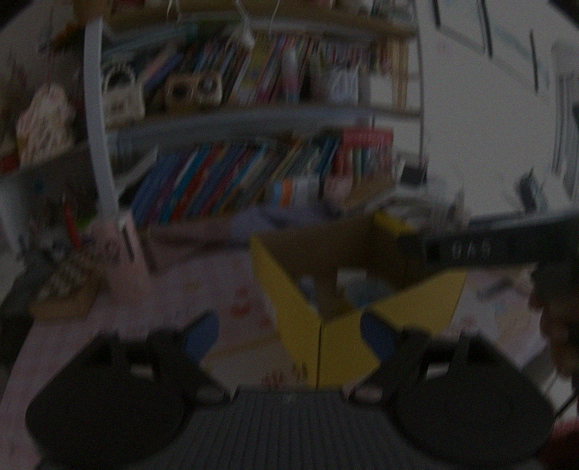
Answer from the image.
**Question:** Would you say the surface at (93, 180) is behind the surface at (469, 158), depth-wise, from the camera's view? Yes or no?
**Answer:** no

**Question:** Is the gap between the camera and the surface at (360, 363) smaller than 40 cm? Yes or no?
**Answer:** yes

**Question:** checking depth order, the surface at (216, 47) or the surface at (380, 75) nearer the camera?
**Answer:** the surface at (216, 47)

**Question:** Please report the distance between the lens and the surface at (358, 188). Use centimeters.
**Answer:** 77.0 cm

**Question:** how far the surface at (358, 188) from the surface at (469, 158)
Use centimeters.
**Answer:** 104.2 cm

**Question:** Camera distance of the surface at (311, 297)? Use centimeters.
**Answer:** 38.6 cm

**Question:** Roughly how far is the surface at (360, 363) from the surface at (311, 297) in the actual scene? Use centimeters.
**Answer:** 13.4 cm

